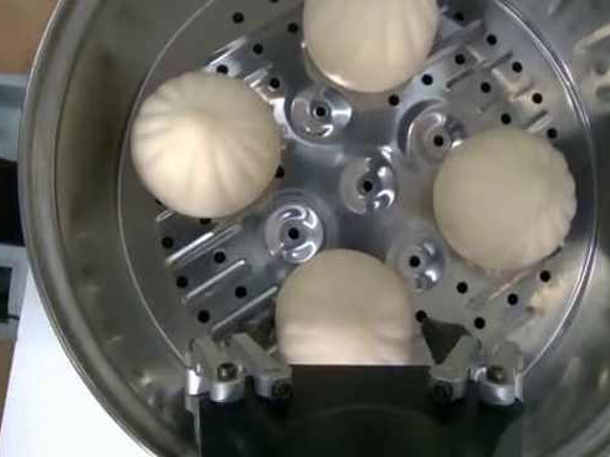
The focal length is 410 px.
pixel (x=459, y=81) depth value (m): 0.239
pixel (x=348, y=348) z distance from camera (m): 0.219
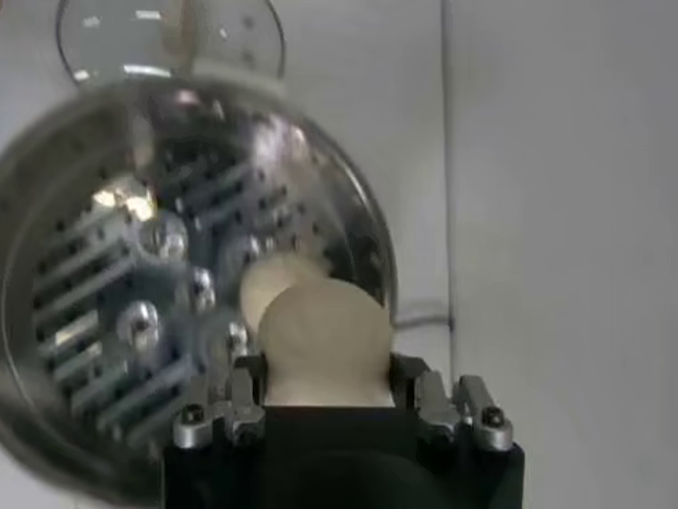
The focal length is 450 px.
the held bun seen at (x=325, y=340) depth value (m): 0.225
pixel (x=398, y=390) z distance from camera (m): 0.220
